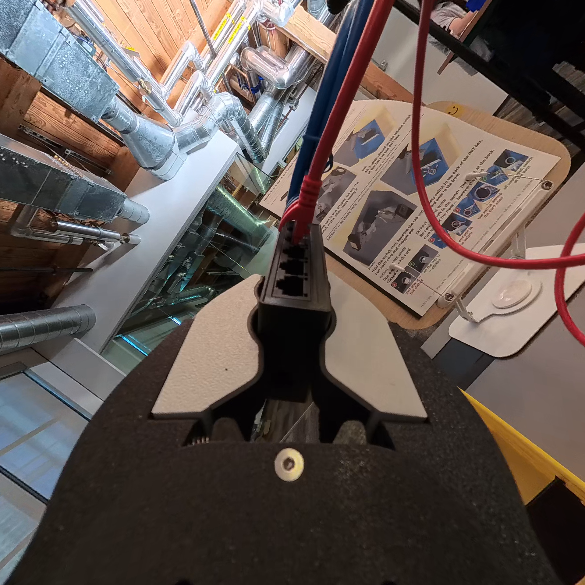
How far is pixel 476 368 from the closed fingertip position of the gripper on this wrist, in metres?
0.427

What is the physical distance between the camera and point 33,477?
2.009m

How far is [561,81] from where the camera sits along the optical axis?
1.729 meters

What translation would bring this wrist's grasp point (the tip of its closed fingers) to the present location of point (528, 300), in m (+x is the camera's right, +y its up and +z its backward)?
(0.383, -0.022, -0.254)

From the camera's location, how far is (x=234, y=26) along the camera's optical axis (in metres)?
2.381

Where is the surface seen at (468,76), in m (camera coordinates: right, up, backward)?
(2.831, 3.489, -3.956)

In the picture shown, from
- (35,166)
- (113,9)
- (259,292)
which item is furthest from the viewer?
(113,9)

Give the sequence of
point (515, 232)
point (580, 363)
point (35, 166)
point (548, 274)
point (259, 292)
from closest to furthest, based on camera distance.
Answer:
point (259, 292), point (580, 363), point (515, 232), point (548, 274), point (35, 166)

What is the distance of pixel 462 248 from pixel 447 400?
183mm

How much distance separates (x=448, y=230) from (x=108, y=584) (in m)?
0.452

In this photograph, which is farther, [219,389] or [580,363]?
[580,363]

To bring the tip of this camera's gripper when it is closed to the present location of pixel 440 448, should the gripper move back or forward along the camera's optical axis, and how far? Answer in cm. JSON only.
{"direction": "back", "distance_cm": 8.8}

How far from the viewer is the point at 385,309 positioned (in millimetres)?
392

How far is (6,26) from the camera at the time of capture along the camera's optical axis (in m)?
1.141

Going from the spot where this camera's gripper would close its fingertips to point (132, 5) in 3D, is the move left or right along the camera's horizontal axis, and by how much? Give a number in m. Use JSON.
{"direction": "left", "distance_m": 1.308}

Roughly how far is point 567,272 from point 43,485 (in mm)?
3369

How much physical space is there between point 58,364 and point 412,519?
12.987 feet

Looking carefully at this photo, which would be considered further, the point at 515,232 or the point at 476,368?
the point at 476,368

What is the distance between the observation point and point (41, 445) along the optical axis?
2.215 m

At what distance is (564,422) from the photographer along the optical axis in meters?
0.269

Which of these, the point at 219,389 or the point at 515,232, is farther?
the point at 515,232

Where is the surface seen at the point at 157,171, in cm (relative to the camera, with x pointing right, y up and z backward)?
(-136.1, 122.9, -248.4)

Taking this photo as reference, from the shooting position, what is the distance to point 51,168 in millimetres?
1591

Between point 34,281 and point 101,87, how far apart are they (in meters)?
2.425

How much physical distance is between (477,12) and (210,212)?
380.6 centimetres

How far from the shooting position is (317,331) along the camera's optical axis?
86 millimetres

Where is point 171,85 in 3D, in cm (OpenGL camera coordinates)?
(-111.3, 190.3, -225.6)
